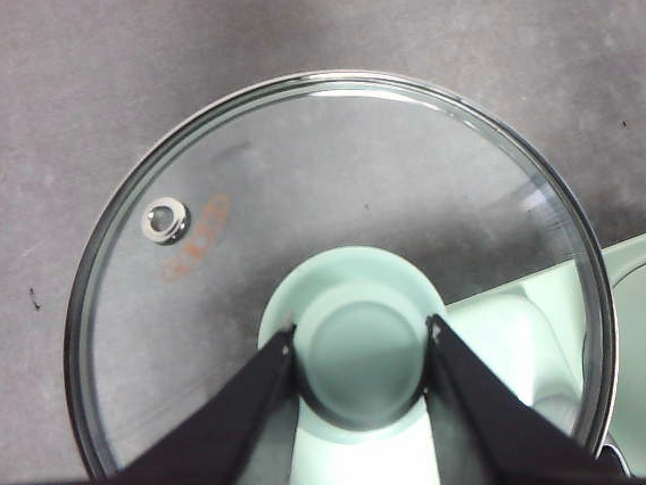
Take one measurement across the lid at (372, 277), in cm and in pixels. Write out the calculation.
Real size ≈ 15.8 cm
Edge pixels: (76, 277), (605, 277)
Size in the image = 605 − 76 = 529 px
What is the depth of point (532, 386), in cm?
28.4
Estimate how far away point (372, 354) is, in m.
0.10
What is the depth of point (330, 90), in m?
0.16
